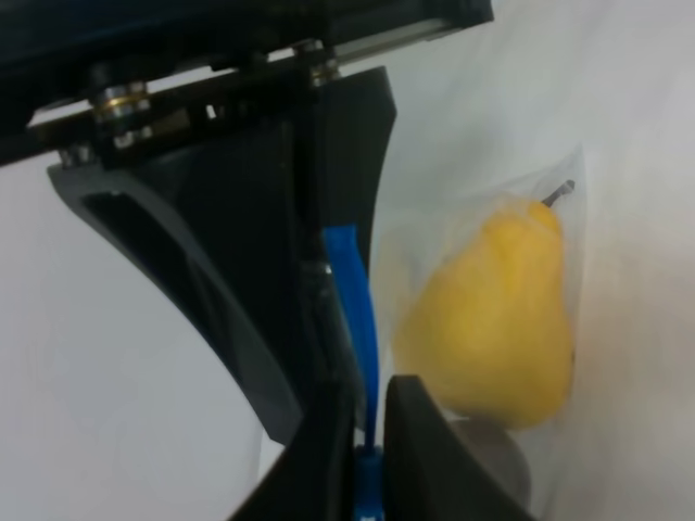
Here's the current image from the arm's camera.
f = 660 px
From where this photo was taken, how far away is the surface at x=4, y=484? Approx. 40.2cm.
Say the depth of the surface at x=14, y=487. Approx. 40.4cm.
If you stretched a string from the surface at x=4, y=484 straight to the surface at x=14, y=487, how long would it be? Approx. 0.6cm.
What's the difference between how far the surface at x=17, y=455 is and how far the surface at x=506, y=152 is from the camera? Approx. 10.1cm.
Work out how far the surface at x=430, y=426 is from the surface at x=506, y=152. Approx. 22.7cm.
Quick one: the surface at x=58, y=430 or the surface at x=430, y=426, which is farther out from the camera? The surface at x=58, y=430.
